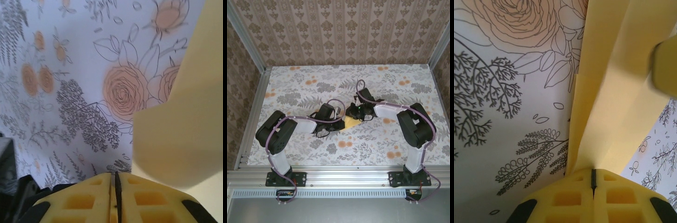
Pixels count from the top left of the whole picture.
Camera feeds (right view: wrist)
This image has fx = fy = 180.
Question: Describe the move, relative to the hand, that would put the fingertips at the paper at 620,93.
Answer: Right 0.014 meters, up 0.040 meters, forward 0.018 meters.

